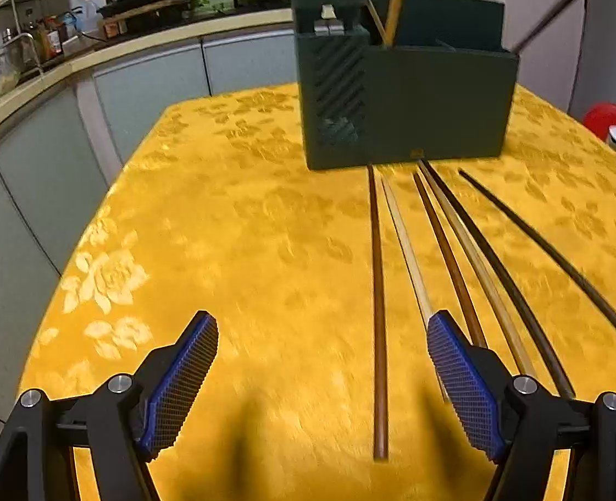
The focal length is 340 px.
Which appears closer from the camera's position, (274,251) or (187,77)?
(274,251)

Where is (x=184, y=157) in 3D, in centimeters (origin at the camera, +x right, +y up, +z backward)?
(-13.9, 10.3, -35.2)

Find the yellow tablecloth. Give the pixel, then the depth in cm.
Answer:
[238,223], 26.0 cm

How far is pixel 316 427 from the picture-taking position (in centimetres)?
14.6

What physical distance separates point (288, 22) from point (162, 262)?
2.741 feet

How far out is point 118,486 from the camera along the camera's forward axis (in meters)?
0.05

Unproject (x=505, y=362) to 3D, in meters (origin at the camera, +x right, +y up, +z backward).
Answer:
(0.106, -0.063, -0.154)

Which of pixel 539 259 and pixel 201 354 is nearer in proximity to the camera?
pixel 201 354

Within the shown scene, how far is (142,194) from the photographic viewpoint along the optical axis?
0.30 meters

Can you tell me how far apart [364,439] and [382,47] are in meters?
0.26

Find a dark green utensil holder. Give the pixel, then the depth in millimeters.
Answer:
(409, 108), 265 millimeters

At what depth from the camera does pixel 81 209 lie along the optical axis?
86.0 cm

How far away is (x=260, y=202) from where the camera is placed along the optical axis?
0.908 feet

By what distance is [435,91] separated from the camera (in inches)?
9.97

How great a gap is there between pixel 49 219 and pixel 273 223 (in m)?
0.78

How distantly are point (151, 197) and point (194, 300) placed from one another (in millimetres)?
147

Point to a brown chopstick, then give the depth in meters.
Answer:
[379,306], 0.194 meters

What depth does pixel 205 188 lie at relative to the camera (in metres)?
0.30

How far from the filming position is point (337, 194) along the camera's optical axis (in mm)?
276

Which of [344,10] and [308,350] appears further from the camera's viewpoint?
[344,10]
